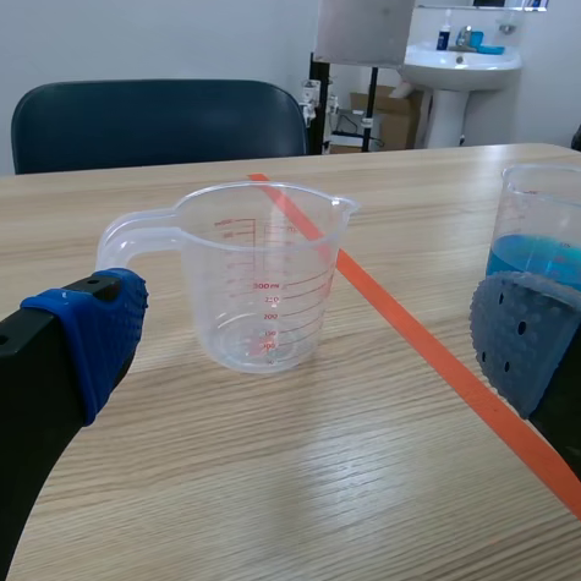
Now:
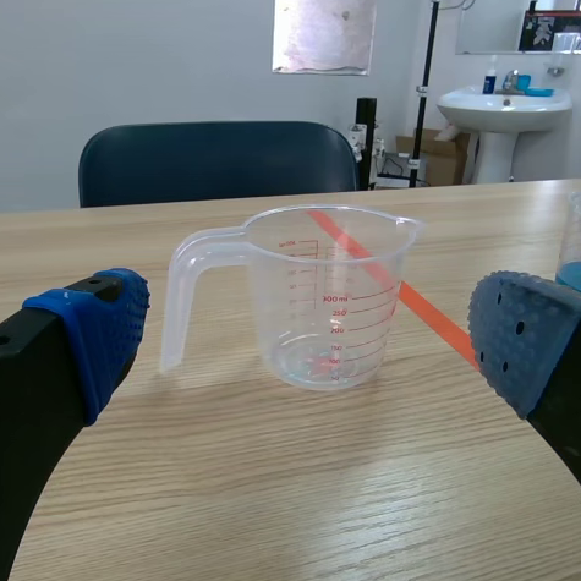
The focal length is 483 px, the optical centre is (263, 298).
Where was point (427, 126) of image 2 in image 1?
[381, 83]
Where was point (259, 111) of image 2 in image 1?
[210, 65]
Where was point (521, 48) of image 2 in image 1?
[475, 3]
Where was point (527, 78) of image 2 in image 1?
[480, 35]
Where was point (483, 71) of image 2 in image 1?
[438, 26]
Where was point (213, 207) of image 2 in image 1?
[156, 173]
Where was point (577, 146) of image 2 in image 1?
[526, 105]
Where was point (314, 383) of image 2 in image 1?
[251, 366]
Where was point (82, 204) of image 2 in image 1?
[17, 171]
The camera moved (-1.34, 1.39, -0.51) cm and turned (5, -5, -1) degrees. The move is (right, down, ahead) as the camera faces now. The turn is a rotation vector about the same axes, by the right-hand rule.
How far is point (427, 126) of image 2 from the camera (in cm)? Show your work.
Same point in image 1: (381, 83)
Lens distortion: small
Corrected for the turn = (381, 83) rotated by (-5, 5, 1) degrees = (425, 129)
Shift in y = 129 - 126 = 3 px, too small to triangulate
Depth ≈ 236.4 cm
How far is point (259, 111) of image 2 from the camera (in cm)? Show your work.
Same point in image 1: (210, 65)
Lens distortion: small
Corrected for the turn = (210, 65) rotated by (-5, 5, 1) degrees = (257, 116)
Shift in y = 116 - 111 = 5 px, too small to triangulate
Depth ≈ 175.9 cm
